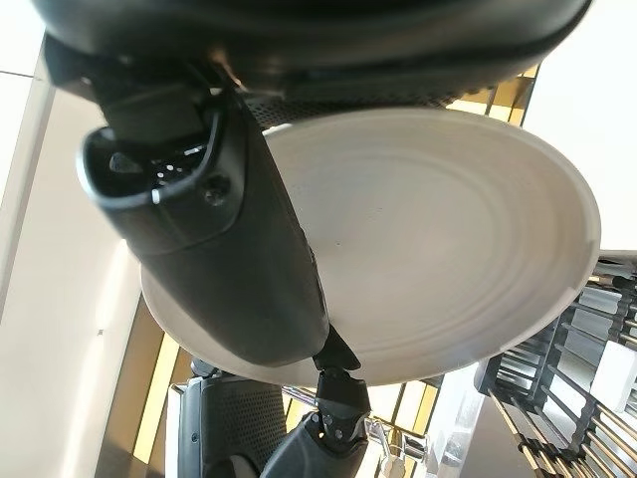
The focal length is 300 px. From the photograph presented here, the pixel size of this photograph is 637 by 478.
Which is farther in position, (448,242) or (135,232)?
(448,242)

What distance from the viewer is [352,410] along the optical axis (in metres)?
0.14

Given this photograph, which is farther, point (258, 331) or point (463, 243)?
point (463, 243)

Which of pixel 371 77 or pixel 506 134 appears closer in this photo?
pixel 371 77

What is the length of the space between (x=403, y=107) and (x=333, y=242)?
7.7 centimetres

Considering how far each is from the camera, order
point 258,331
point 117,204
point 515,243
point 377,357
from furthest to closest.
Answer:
point 377,357 → point 515,243 → point 258,331 → point 117,204

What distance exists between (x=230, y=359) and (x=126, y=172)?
14.2 centimetres

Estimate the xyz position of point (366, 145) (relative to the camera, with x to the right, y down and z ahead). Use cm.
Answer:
(1.4, -3.0, 8.7)

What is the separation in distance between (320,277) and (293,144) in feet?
0.26

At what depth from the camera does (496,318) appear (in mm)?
167

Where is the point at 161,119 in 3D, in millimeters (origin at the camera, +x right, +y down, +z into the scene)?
(-25, -21, 48)

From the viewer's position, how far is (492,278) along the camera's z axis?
0.16m

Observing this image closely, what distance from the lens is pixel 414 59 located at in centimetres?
4.8

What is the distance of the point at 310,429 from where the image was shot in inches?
5.44

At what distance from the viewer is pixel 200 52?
0.04 metres

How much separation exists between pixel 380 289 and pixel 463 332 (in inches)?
2.19

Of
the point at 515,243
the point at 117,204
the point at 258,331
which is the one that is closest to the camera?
the point at 117,204

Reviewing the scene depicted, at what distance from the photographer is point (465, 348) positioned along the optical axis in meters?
0.18

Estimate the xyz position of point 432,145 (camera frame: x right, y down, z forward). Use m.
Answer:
(0.034, -0.030, 0.088)

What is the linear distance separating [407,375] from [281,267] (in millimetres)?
165

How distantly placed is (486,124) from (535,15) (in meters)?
0.03

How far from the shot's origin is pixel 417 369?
195 millimetres

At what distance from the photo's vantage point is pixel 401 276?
17.1cm
